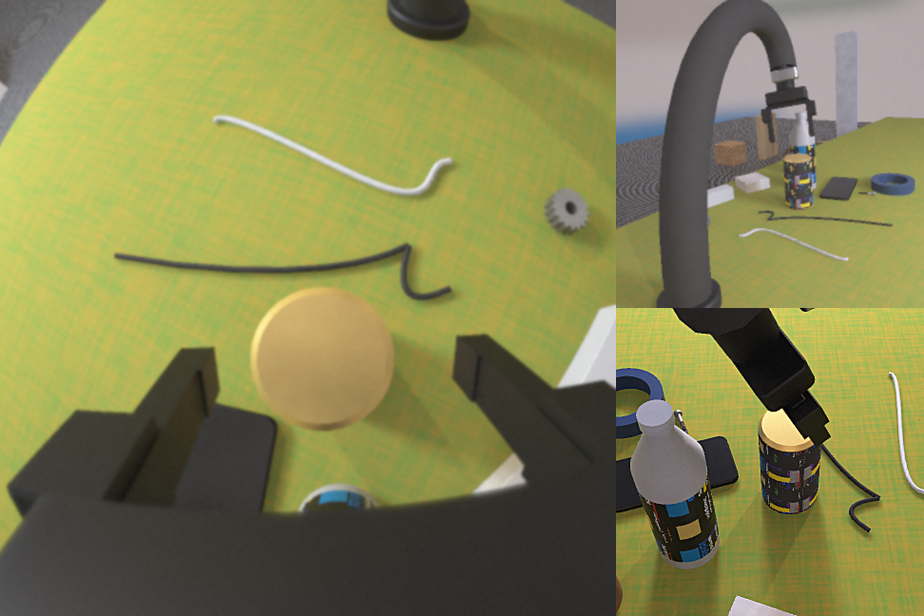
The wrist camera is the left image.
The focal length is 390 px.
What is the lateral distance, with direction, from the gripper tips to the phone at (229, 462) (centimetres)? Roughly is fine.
7 centimetres to the left
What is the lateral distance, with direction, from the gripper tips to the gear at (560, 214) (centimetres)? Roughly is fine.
20 centimetres to the right
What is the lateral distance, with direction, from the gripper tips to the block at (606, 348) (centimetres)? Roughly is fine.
21 centimetres to the right
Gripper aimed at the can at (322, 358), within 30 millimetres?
Yes
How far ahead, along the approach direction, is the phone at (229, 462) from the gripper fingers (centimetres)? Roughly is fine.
About 12 centimetres
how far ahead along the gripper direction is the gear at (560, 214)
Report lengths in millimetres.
About 154 millimetres
